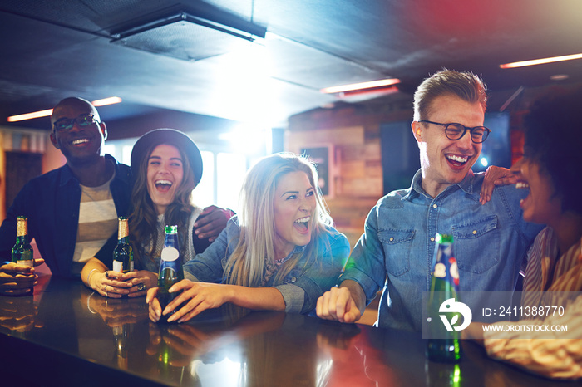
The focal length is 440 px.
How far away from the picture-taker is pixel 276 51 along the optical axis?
4059mm

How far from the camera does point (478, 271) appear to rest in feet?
4.94

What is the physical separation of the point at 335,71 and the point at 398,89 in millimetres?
1180

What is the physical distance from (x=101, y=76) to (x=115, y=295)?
394 centimetres

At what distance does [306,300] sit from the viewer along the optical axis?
149 cm

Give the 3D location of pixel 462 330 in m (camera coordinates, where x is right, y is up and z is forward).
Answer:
(0.40, -0.32, 1.02)

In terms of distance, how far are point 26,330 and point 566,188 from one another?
1.44m

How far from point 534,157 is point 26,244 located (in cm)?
188

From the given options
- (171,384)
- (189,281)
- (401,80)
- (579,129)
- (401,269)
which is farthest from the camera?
(401,80)

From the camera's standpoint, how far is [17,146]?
6.67 m

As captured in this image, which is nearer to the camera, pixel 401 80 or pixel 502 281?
pixel 502 281

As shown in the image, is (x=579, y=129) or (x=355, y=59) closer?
(x=579, y=129)

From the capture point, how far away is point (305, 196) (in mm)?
1767

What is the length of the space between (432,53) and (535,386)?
3.81 m

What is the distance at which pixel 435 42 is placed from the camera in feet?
12.4

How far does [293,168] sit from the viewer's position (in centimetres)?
180

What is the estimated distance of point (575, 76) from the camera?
473 cm

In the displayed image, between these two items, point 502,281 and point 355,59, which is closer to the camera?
point 502,281

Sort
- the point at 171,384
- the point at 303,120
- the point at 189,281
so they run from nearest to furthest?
1. the point at 171,384
2. the point at 189,281
3. the point at 303,120

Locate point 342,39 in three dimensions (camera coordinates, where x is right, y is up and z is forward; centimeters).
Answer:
(44, 130, 369)

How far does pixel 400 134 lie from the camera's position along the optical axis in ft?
21.3

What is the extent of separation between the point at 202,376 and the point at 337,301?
0.50 m

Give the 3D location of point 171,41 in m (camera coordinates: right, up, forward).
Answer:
(-0.98, 1.25, 3.59)
